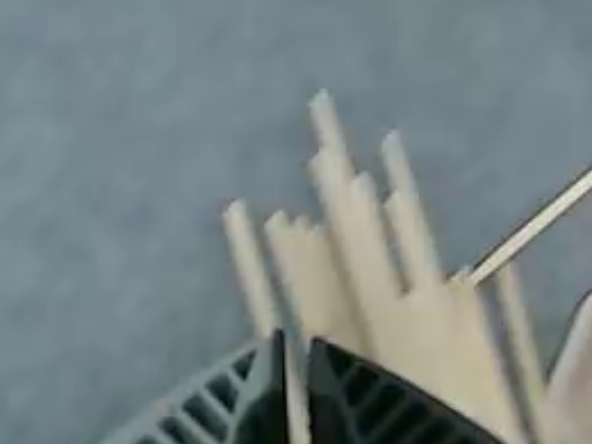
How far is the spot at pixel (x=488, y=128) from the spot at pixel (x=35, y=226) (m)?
Roughly 0.180 metres.
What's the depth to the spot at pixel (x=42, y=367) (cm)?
Roughly 32.6 centimetres.
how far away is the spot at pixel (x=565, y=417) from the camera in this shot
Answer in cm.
Roughly 36.7 centimetres.
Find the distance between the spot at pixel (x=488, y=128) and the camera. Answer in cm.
Roughly 41.0 centimetres.
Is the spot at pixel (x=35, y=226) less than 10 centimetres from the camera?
Nope.
